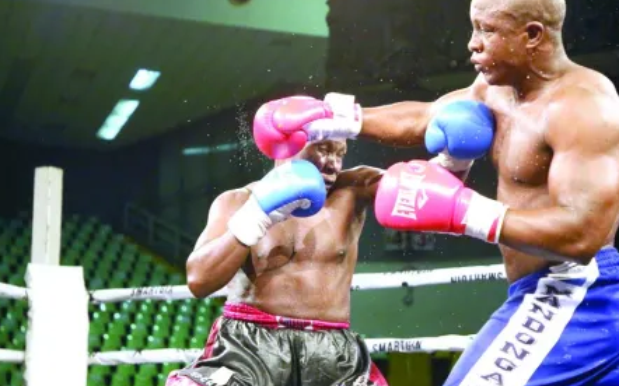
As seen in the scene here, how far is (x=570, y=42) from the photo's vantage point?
781cm

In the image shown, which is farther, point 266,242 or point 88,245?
point 88,245

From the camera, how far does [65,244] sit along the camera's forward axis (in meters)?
10.7

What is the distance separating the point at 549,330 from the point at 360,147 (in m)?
7.14

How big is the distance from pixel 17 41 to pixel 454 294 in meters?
5.18

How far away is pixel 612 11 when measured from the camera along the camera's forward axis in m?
7.80

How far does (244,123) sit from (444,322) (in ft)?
12.9

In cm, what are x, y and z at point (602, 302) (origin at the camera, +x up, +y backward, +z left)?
(-20, -178, -53)

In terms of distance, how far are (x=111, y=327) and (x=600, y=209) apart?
24.2 feet

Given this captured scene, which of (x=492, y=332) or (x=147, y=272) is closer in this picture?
(x=492, y=332)

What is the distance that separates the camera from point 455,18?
813cm

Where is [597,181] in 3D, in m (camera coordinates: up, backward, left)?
(0.02, -1.67, -0.49)

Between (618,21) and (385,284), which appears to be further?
(618,21)

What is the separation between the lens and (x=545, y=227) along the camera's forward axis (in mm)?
1663

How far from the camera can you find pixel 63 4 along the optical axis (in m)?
9.47

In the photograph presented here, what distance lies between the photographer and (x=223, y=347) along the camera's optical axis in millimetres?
2233

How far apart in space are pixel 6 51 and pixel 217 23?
91.3 inches

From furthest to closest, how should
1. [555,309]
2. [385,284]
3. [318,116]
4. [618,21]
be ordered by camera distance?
1. [618,21]
2. [385,284]
3. [318,116]
4. [555,309]

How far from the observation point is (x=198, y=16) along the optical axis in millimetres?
9961

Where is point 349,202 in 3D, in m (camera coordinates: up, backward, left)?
(-0.02, -2.40, -0.10)

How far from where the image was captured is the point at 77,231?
11.1 metres

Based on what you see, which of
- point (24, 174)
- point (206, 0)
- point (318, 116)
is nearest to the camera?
point (318, 116)

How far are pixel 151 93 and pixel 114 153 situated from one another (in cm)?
166
